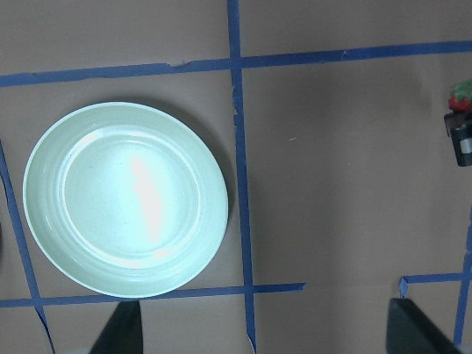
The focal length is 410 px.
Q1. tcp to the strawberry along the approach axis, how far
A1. 18.9 centimetres.

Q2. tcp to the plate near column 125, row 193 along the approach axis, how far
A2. 25.4 centimetres.

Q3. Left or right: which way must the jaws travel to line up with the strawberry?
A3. Right.

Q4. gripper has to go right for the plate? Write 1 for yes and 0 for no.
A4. 0

